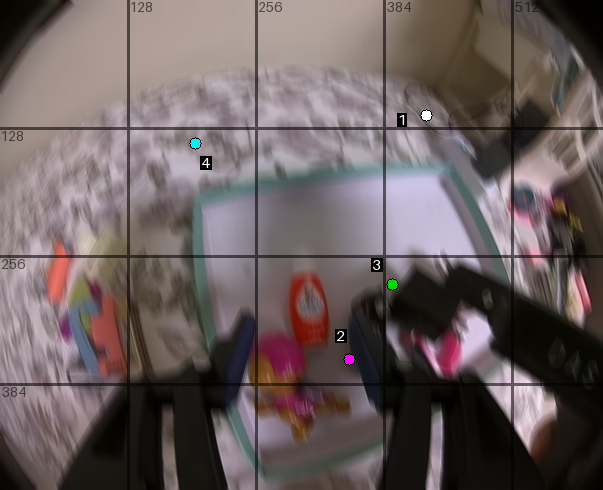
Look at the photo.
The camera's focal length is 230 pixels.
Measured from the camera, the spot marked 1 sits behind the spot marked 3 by 12.0 cm.
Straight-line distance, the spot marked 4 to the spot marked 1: 38.6 cm.
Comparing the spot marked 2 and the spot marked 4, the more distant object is the spot marked 4.
